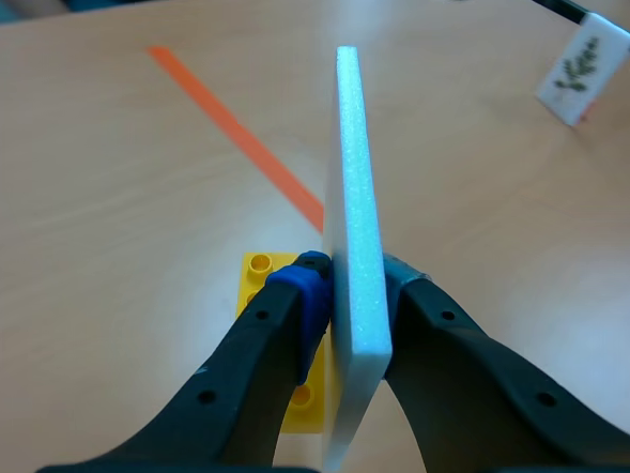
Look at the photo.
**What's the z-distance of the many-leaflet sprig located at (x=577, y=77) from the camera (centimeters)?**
Approximately 42.1 centimeters.

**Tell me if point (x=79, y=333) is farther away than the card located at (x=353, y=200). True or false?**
true

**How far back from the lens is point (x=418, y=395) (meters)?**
0.093 meters, roughly.

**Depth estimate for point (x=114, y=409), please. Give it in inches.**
Roughly 8.1 inches.

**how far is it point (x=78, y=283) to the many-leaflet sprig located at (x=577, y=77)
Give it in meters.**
About 0.473 meters, straight-line.

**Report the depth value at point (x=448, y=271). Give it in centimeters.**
Close to 28.9 centimeters.

